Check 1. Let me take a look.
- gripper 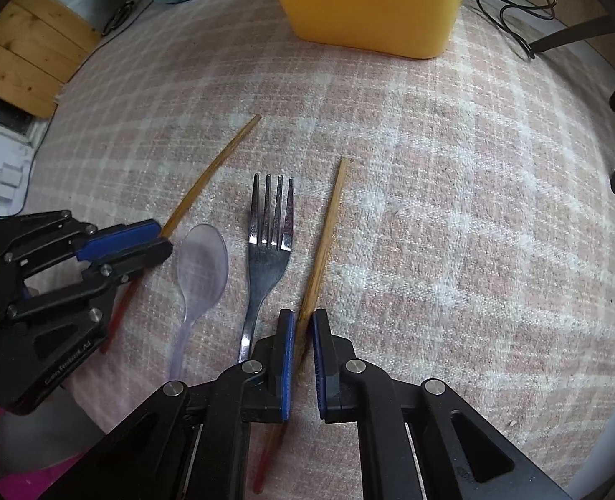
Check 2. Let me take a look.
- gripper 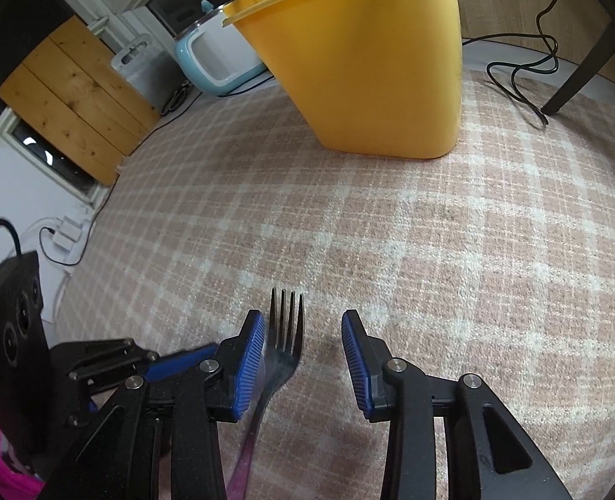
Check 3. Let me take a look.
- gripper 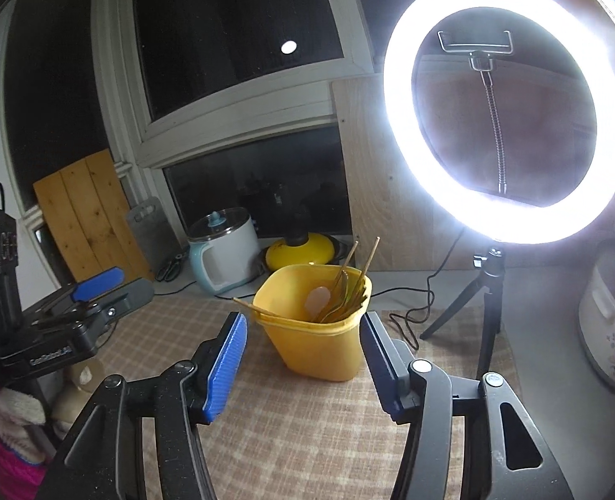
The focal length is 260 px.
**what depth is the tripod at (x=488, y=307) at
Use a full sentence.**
The camera's distance to the tripod at (x=488, y=307) comes out to 0.243 metres.

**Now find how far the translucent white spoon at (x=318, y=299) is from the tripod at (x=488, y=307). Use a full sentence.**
As the crow flies, the tripod at (x=488, y=307) to the translucent white spoon at (x=318, y=299) is 0.221 metres.

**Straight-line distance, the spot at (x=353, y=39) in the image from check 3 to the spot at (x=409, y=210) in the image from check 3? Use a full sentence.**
From the spot at (x=353, y=39) in the image from check 3 to the spot at (x=409, y=210) in the image from check 3 it is 0.374 metres.

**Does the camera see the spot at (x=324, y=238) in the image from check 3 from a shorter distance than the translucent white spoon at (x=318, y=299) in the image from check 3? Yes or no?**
No.

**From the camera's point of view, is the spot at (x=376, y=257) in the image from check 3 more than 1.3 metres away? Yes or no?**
No.

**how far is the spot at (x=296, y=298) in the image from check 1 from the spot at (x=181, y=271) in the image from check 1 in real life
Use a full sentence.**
From the spot at (x=181, y=271) in the image from check 1 to the spot at (x=296, y=298) in the image from check 1 it is 0.073 metres.

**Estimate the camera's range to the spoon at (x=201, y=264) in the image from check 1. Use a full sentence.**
The camera depth at the spoon at (x=201, y=264) in the image from check 1 is 0.142 metres.

